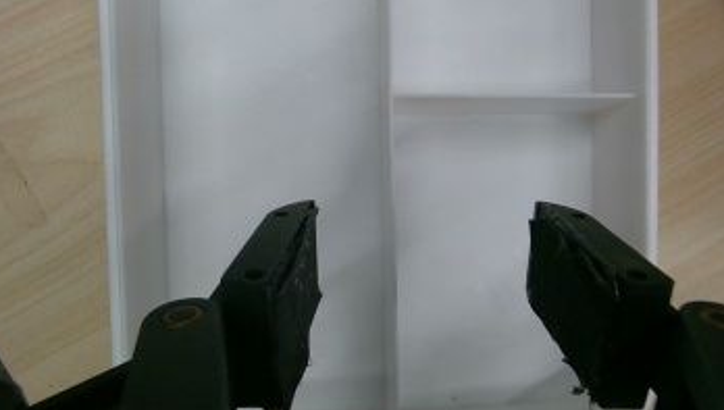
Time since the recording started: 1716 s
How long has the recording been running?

The recording has been running for 1716 seconds.

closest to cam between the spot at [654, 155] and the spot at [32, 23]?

The spot at [654, 155].

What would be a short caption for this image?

Gripper above an empty divided tray

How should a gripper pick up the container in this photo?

Grip one of its thin walls gently and lift it slowly so it stays level.

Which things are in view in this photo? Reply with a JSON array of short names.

["divided tray", "gripper fingers", "wooden surface"]

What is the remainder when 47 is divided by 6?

The remainder is 5.

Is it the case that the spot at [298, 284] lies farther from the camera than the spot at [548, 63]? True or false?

False.

